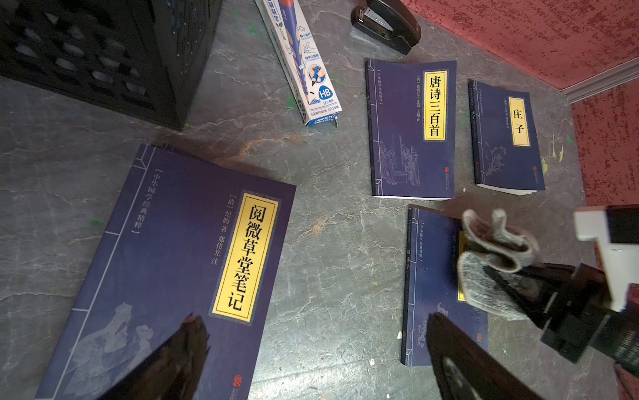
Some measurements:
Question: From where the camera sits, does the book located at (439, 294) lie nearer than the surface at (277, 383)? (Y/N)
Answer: N

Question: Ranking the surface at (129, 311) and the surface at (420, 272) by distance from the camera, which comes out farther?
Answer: the surface at (420, 272)

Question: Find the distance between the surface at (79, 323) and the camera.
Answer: ~14.9 cm

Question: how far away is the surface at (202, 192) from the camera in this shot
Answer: ~18.3 cm

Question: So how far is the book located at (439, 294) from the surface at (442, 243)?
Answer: ~6.5 cm

